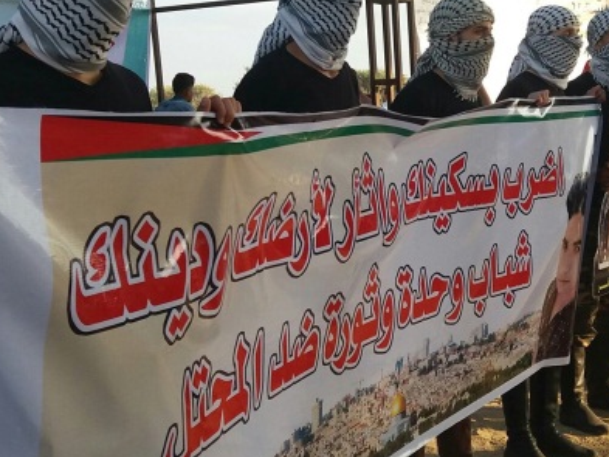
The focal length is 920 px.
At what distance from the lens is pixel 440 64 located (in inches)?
135

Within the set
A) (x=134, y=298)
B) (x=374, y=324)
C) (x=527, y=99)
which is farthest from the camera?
(x=527, y=99)

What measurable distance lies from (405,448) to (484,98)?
5.17 feet

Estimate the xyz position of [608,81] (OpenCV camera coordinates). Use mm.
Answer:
(1450, -703, 4263)

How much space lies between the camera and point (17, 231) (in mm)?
1598

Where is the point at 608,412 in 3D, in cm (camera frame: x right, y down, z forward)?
(157, 95, 466)

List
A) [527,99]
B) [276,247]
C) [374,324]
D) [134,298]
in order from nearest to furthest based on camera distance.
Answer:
[134,298] → [276,247] → [374,324] → [527,99]

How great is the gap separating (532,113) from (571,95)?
0.82 meters

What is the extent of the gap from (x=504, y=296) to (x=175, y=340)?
1.71 meters

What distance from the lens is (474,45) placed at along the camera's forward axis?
11.1 ft

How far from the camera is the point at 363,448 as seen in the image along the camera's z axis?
2.62 metres

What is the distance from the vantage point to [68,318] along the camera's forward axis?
1666mm

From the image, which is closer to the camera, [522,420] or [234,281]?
[234,281]

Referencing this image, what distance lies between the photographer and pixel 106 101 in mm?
2105

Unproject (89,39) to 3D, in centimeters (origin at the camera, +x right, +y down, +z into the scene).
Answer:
(-47, -41, 204)

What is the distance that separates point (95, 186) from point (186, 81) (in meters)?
7.65

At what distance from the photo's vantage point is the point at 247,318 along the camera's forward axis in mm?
2100

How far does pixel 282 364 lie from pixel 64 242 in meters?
0.74

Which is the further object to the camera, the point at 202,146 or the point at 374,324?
the point at 374,324

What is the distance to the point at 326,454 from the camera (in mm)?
2446

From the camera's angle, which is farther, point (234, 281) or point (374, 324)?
point (374, 324)

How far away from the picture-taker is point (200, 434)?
1970mm

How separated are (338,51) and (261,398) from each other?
1194mm
